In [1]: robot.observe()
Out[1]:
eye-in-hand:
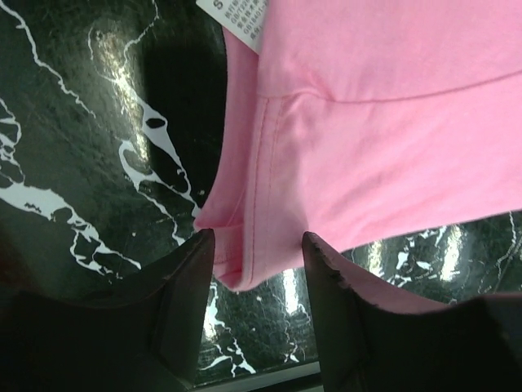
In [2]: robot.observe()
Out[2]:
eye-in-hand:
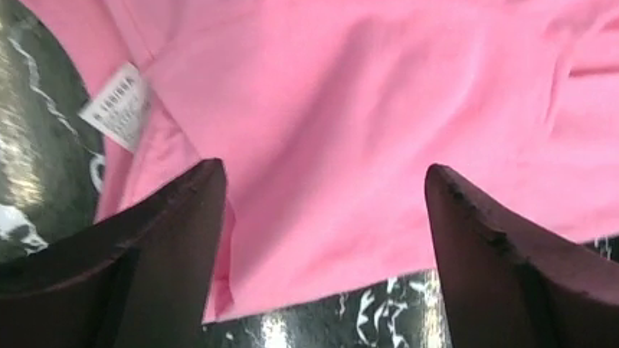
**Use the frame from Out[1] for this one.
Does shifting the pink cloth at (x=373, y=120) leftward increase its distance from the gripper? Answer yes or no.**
no

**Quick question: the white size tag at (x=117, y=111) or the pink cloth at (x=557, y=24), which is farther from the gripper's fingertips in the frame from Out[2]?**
pink cloth

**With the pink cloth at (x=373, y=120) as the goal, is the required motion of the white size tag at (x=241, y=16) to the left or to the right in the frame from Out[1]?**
right

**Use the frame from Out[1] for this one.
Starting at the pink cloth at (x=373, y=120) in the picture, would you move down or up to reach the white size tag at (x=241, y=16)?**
up

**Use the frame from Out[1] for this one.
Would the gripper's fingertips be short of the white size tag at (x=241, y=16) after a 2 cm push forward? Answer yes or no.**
yes

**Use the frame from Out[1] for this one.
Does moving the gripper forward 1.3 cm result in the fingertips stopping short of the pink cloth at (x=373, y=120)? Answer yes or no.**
yes

